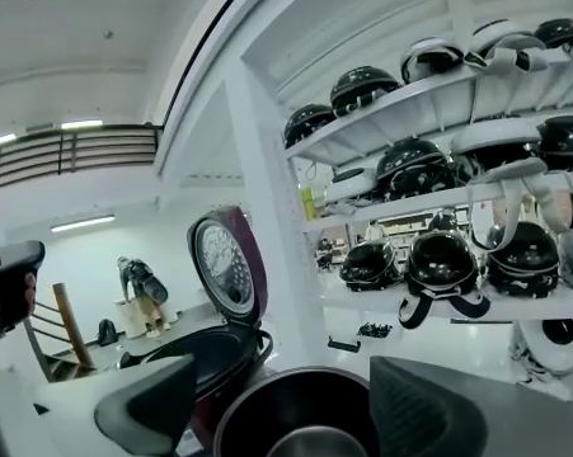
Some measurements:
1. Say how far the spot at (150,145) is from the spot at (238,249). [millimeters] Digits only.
3851
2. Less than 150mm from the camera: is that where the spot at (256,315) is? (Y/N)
N
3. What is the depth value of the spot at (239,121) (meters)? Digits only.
1.172
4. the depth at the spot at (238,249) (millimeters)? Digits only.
361
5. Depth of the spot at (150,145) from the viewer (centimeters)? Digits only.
298.0
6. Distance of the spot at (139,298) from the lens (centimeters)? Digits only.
263.1
